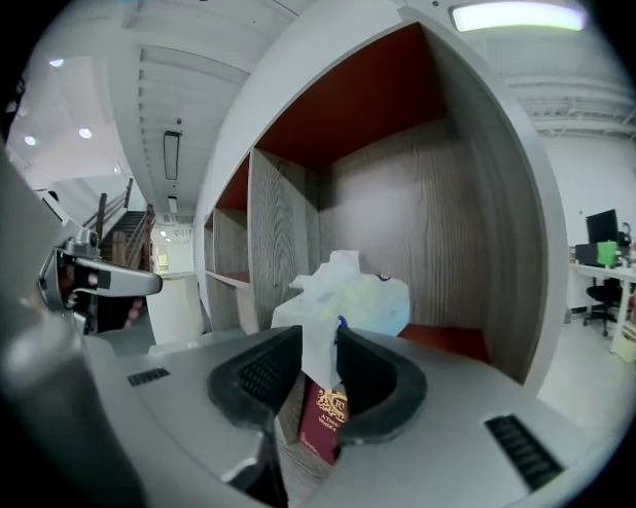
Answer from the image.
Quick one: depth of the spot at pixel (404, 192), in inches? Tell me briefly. The camera is separated from the spot at pixel (404, 192) by 6.9 inches.
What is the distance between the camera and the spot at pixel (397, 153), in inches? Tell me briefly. The camera sees the spot at pixel (397, 153) at a depth of 6.9 inches.
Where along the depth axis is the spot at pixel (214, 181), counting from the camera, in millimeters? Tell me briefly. Measured from the camera, the spot at pixel (214, 181) is 1249 millimeters away.
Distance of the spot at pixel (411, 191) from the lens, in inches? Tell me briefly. Looking through the camera, the spot at pixel (411, 191) is about 6.7 inches away.
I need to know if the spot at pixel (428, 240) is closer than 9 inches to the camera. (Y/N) Y
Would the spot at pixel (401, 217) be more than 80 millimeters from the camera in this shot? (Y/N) Y
